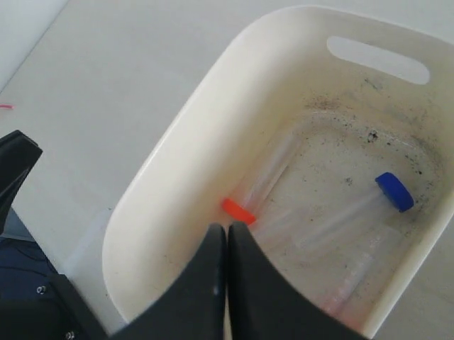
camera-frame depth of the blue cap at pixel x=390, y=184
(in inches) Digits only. 12.1
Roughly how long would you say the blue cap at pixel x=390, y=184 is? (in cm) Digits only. 3.6
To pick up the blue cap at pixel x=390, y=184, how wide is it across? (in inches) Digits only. 0.7
